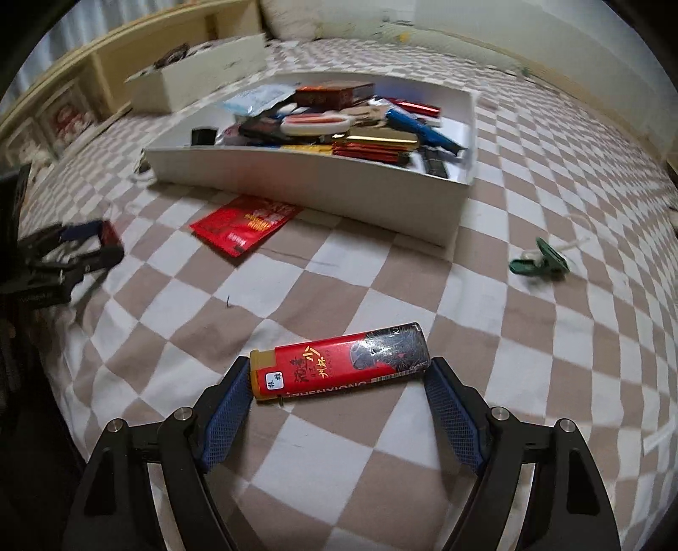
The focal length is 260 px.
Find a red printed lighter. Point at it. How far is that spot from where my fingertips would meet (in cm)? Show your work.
Where the fingertips would meet: at (344, 363), depth ≈ 12.9 cm
Red printed lighter: at (341, 367), depth ≈ 10.6 cm
Ahead = object depth - fingertip depth = 10.6 - 12.9 = -2.3 cm
Right of the fingertips ≈ -0.1 cm
Down from the fingertips ≈ -0.5 cm
Straight-line distance = sqrt(ahead^2 + right^2 + down^2) = sqrt((-2.3)^2 + (-0.1)^2 + (-0.5)^2) = 2.4 cm
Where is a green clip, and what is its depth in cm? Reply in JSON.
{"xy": [538, 265], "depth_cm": 13.8}
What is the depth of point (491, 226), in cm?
16.6
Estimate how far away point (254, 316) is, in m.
0.131
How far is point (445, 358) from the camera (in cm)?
11.7
